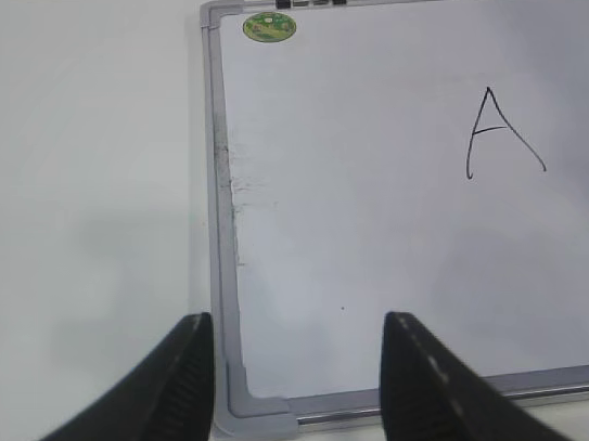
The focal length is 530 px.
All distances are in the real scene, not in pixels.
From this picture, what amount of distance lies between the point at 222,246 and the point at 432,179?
167 millimetres

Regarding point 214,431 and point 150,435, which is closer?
point 150,435

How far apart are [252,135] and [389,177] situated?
4.59 inches

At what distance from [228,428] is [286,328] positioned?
68 millimetres

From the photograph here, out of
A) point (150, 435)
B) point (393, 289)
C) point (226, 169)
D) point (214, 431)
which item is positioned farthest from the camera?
point (226, 169)

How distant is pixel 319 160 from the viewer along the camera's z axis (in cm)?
42.0

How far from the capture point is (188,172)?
1.363ft

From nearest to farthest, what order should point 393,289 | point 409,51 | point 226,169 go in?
point 393,289 < point 226,169 < point 409,51

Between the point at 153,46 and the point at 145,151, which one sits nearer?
the point at 145,151

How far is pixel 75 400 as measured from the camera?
0.311 m

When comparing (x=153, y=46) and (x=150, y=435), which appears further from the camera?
(x=153, y=46)

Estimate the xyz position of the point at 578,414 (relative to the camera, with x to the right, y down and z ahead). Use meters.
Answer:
(0.163, 0.111, 0.313)

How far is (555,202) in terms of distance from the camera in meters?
0.397

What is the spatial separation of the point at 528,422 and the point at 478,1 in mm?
559

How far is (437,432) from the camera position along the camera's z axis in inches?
3.23

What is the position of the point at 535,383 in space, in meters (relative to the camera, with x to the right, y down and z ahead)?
(0.141, 0.095, 0.318)

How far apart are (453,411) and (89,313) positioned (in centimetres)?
30.8

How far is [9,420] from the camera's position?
0.997 ft

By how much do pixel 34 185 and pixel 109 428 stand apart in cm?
38.0

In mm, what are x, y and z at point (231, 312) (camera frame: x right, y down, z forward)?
(-40, 59, 342)

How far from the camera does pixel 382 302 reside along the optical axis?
0.346m

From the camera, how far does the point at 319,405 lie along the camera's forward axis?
30.7cm

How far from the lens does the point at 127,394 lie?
0.083 meters
